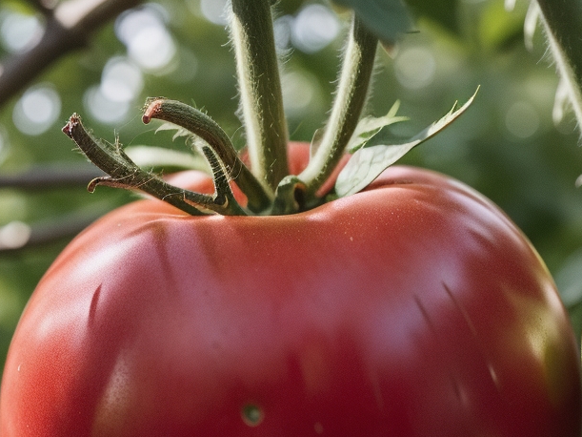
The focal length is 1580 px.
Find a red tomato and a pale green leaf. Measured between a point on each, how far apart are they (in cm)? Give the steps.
Red tomato: at (291, 429), depth ≈ 22.8 cm
Pale green leaf: at (389, 155), depth ≈ 25.1 cm
Gap in the image plane ≈ 4.6 cm
Depth gap = 25.1 - 22.8 = 2.3 cm
Total distance = sqrt(gap in the image plane^2 + depth gap^2) = sqrt(4.6^2 + 2.3^2) = 5.1 cm
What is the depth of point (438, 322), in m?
0.235
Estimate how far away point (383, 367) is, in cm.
23.1
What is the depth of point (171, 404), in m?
0.230
